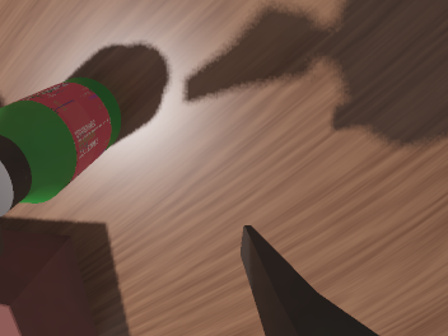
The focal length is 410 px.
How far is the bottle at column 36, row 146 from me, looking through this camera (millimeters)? 142 millimeters from the camera.
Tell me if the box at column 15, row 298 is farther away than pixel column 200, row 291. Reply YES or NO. NO
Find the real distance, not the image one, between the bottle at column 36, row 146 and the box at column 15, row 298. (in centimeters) Estimated: 9.5 centimeters.
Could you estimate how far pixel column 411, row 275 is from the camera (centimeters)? 22.9 centimeters, roughly.
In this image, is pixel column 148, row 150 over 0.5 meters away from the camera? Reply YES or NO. NO
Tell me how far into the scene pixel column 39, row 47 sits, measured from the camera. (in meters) Roughly 0.202 meters.
